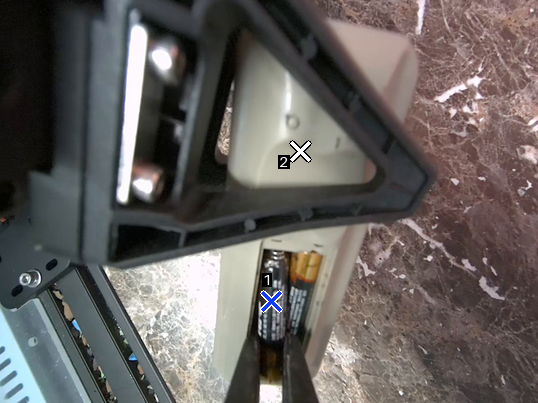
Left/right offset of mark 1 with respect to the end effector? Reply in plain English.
0.2 cm right, roughly.
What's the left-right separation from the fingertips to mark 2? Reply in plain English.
Looks like 1.0 cm right.
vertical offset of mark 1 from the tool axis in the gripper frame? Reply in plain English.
Just 2.0 cm up.
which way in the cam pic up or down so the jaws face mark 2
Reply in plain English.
That's a move up.
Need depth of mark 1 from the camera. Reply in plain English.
Approximately 8.8 cm.
